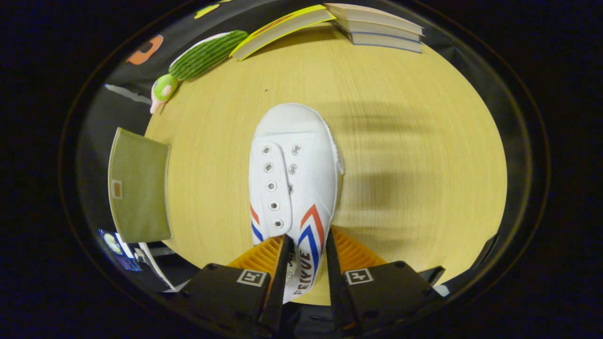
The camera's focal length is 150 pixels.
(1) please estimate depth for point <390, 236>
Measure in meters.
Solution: 0.139
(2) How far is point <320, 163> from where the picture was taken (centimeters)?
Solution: 12.1
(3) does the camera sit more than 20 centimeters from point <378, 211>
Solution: no
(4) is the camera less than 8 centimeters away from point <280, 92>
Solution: no
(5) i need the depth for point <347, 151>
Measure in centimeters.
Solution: 17.0
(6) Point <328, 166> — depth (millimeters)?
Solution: 122
